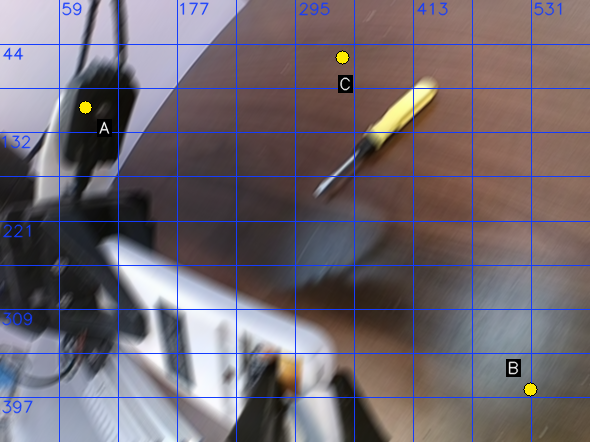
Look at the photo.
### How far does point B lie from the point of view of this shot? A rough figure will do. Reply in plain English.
Somewhere near 5 inches.

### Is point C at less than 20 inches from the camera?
yes

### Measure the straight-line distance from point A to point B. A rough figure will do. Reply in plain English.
Roughly 12 inches.

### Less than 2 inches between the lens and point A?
no

